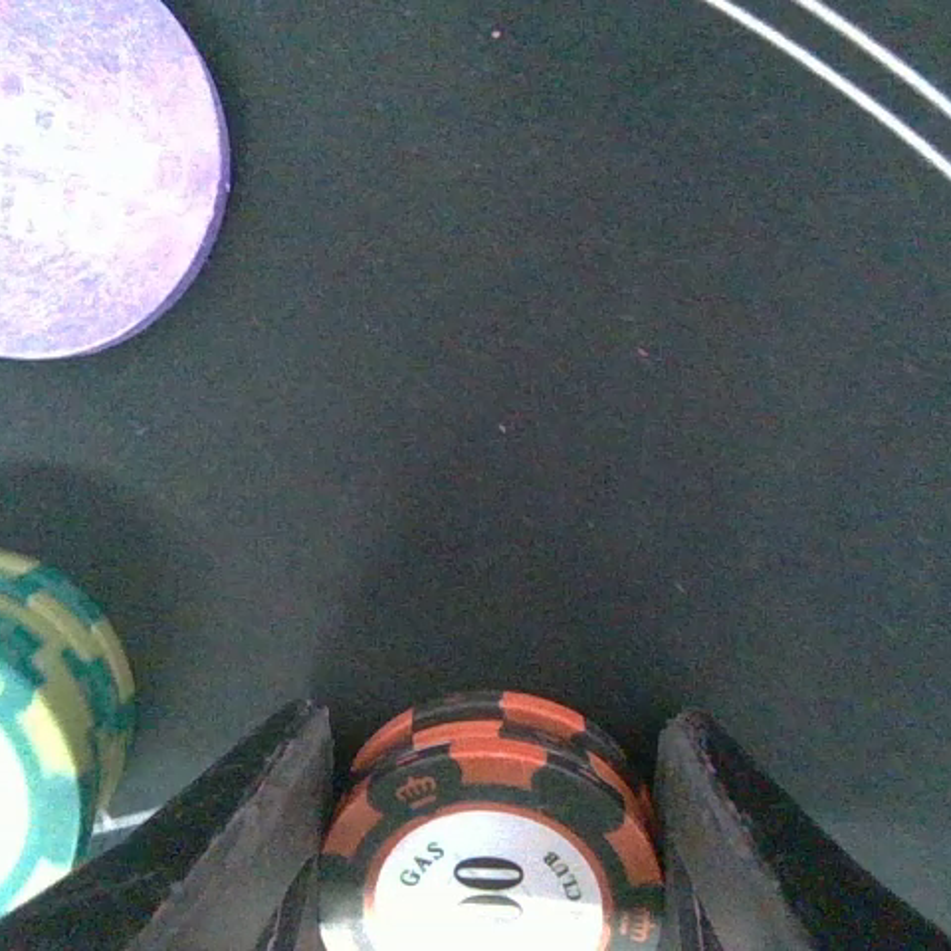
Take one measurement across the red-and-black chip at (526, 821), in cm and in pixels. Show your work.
True size ≈ 3.5 cm
Opposite edges: (331, 821), (650, 821)
Apparent size = 650 - 331 = 319 px
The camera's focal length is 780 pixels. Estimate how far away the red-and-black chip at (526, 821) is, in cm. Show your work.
Depth = focal length · true size / apparent size = 780 · 3.5 / 319 = 8.6 cm
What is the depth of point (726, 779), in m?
0.07
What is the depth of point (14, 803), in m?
0.08
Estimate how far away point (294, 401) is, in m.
0.09
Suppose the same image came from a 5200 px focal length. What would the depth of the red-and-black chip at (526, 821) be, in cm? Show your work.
Depth = focal length · true size / apparent size = 5200 · 3.5 / 319 = 57.1 cm
